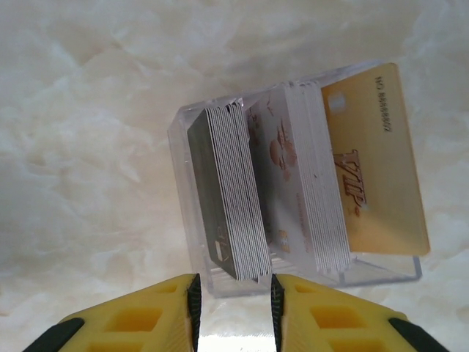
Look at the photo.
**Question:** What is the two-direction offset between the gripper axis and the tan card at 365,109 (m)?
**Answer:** right by 0.060 m; up by 0.044 m

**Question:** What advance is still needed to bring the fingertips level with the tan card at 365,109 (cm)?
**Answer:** around 6.3 cm

